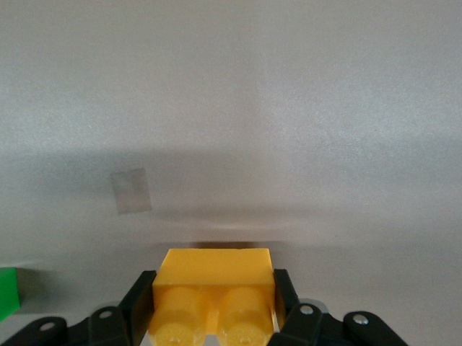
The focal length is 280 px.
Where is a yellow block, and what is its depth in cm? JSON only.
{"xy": [214, 287], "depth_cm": 13.8}
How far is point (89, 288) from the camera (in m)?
0.199
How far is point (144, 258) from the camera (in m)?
0.196
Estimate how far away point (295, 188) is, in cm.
18.9
